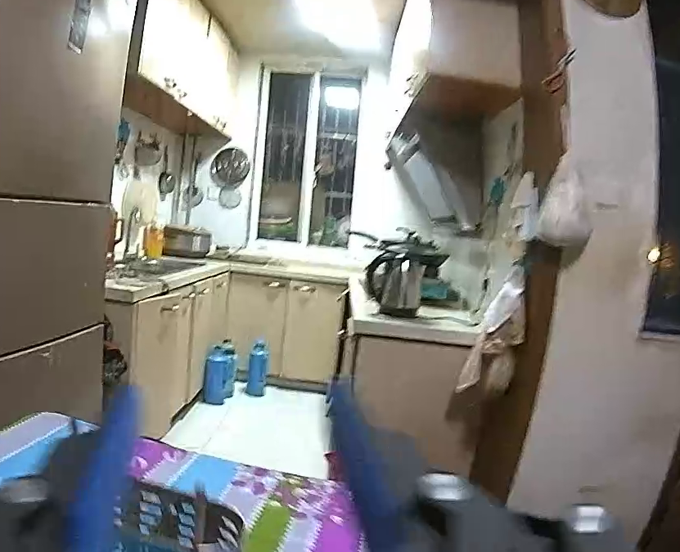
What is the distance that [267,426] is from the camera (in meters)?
2.598

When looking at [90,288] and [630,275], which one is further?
[630,275]

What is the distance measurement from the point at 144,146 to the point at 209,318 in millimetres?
1120

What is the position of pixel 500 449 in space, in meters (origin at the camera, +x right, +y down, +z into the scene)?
(0.564, 0.574, 1.577)

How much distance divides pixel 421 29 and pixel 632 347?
4.555 ft

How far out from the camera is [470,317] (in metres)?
1.992

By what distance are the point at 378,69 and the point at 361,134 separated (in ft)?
1.721

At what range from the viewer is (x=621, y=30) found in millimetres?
1340

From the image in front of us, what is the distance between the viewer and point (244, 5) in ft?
8.558

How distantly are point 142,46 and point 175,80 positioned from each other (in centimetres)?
40.2

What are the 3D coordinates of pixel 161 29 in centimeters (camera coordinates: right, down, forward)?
(-76.6, -113.2, 198.6)

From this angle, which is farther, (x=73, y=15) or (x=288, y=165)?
(x=288, y=165)

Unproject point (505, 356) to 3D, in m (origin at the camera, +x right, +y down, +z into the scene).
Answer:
(0.524, 0.247, 1.502)

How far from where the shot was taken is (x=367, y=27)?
285.8cm

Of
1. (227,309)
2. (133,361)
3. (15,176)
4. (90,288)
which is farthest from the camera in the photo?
(227,309)

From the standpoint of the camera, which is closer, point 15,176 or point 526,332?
point 15,176

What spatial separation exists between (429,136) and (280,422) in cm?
168.0

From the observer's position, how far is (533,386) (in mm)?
1441

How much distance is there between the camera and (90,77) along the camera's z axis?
1091 millimetres

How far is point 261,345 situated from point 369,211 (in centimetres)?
125.7

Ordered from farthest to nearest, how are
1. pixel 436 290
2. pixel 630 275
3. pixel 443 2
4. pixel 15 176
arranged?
pixel 436 290, pixel 443 2, pixel 630 275, pixel 15 176

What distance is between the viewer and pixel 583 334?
142.1cm

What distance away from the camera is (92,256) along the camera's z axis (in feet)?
4.075
